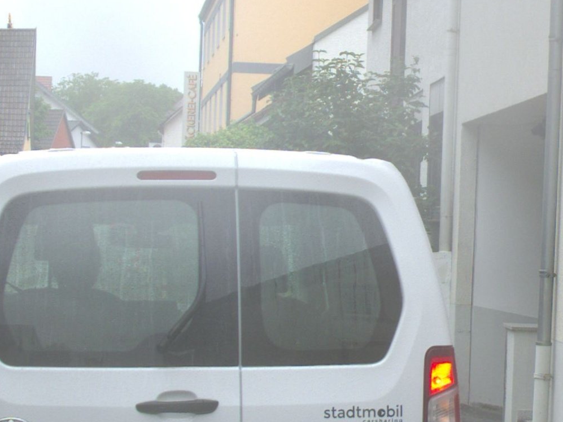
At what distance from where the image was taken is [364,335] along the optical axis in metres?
5.86

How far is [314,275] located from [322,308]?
0.11 m

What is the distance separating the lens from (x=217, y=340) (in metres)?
5.78

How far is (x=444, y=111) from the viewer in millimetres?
22652

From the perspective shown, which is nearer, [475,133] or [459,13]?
[475,133]

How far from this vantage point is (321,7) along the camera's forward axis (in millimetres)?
54377

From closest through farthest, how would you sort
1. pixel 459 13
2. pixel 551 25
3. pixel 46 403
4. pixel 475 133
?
pixel 46 403
pixel 551 25
pixel 475 133
pixel 459 13

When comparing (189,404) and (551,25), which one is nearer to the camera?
(189,404)

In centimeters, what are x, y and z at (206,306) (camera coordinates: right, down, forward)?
(-22, 28, 579)

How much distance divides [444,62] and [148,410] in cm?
1731

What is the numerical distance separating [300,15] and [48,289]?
4896 centimetres

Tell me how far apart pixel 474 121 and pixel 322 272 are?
13906mm

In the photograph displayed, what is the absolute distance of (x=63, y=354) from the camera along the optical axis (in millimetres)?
5785

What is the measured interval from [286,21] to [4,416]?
49068 mm

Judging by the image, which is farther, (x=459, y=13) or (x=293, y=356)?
(x=459, y=13)

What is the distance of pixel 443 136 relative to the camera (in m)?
22.5

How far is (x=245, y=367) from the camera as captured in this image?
18.9 feet

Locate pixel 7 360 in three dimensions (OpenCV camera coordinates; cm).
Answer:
(-81, 44, 576)

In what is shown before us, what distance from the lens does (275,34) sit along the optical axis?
178 feet

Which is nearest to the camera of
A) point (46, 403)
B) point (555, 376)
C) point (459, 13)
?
point (46, 403)

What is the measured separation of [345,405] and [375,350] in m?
0.19

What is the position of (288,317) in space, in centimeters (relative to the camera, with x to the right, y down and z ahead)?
(2, 32, 582)

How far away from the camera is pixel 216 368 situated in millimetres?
5752
